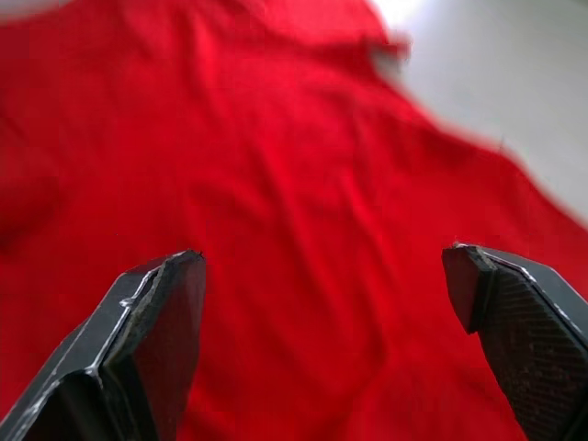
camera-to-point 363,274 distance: 21.9 centimeters.
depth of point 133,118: 25.6 centimeters.
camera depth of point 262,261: 21.7 centimeters.
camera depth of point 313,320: 20.0 centimeters.
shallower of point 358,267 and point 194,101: Point 358,267.
